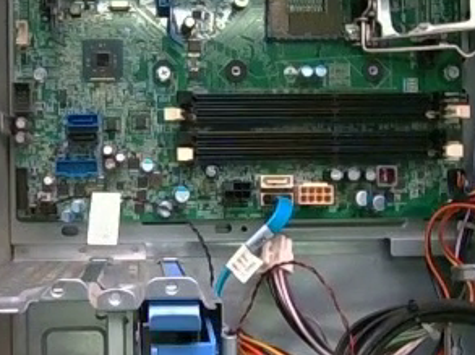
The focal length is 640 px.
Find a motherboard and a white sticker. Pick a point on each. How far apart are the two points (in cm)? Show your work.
Motherboard: at (196, 78), depth ≈ 34.3 cm
White sticker: at (102, 219), depth ≈ 28.4 cm
Offset in the image plane ≈ 8.5 cm
Depth offset = 34.3 − 28.4 = 5.9 cm
Total distance = √(offset in the image plane² + depth offset²) = √(8.5² + 5.9²) = 10.3 cm
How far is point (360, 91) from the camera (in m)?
0.346
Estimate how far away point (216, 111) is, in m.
0.339
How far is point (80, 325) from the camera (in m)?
0.358
